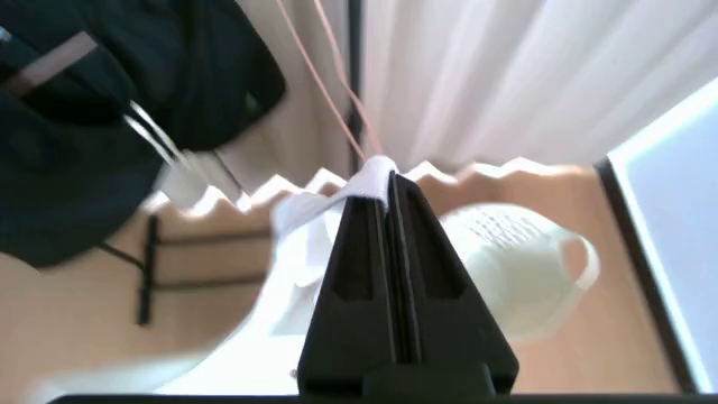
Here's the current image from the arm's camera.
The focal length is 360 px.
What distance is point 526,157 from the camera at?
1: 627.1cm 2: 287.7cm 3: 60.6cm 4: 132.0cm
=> 4
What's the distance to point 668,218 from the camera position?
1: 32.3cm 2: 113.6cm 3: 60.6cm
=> 2
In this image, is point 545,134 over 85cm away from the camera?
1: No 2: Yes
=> 2
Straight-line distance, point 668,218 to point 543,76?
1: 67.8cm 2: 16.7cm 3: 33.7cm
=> 1
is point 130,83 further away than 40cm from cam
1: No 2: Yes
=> 2
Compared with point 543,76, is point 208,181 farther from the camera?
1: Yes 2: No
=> 1
